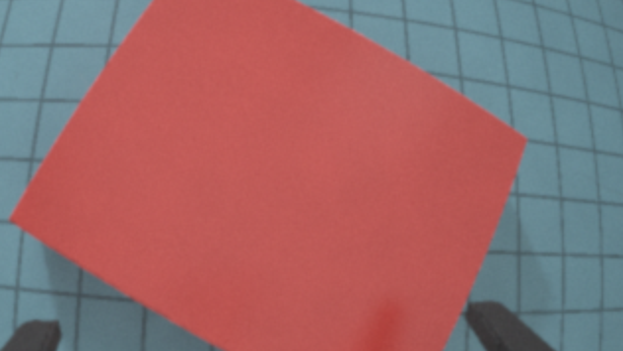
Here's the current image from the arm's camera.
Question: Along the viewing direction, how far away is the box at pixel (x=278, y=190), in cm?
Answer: 13.4 cm

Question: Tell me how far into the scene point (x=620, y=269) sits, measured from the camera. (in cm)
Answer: 18.3 cm

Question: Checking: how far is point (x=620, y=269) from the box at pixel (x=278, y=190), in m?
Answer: 0.150 m

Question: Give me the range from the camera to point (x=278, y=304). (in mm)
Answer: 127 mm

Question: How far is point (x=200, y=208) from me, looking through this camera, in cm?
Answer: 12.9 cm

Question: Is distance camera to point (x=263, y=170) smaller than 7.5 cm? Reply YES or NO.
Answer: NO

